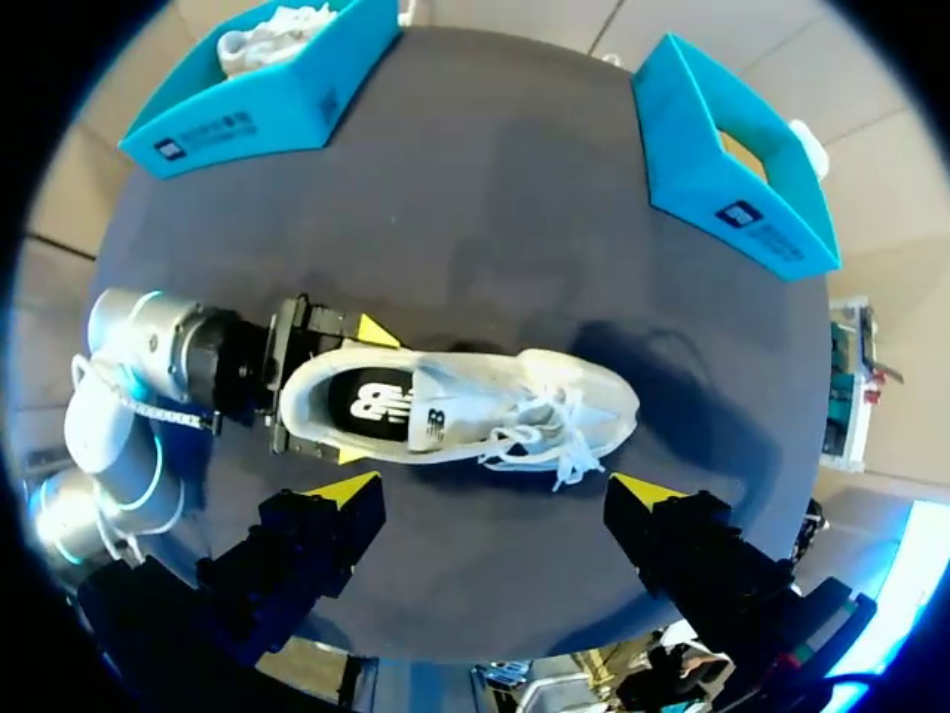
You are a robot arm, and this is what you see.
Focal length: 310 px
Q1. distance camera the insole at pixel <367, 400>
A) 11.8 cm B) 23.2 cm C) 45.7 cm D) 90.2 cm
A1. B

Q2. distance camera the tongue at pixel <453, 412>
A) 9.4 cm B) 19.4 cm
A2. B

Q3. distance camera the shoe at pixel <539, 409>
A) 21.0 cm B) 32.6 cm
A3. A

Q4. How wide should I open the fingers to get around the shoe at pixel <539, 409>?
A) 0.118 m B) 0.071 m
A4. B

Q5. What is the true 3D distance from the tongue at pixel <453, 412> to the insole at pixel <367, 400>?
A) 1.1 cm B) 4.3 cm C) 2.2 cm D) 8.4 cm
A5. D

